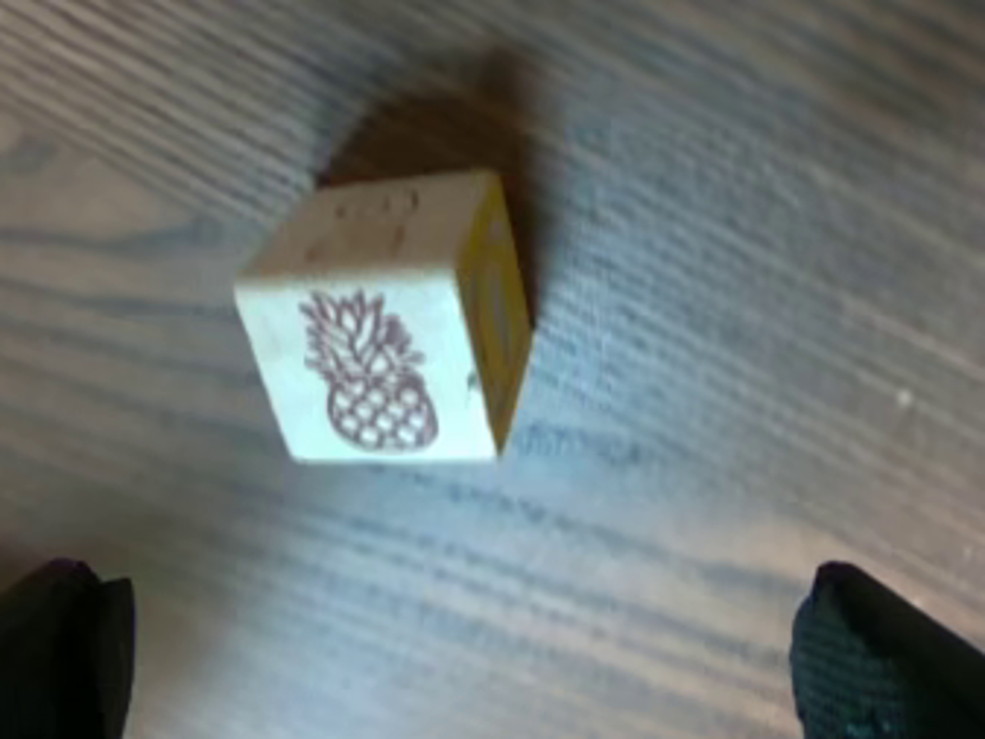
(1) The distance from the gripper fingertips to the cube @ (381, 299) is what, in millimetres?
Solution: 38
